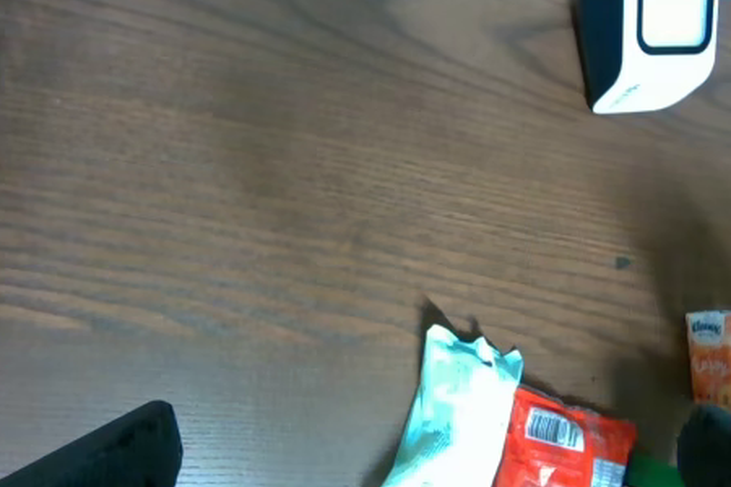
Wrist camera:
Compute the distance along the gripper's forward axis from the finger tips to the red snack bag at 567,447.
Still 19.4 centimeters.

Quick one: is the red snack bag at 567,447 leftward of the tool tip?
no

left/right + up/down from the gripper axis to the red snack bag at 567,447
It's 9.9 centimeters to the right and 21.2 centimeters down in the gripper's frame.

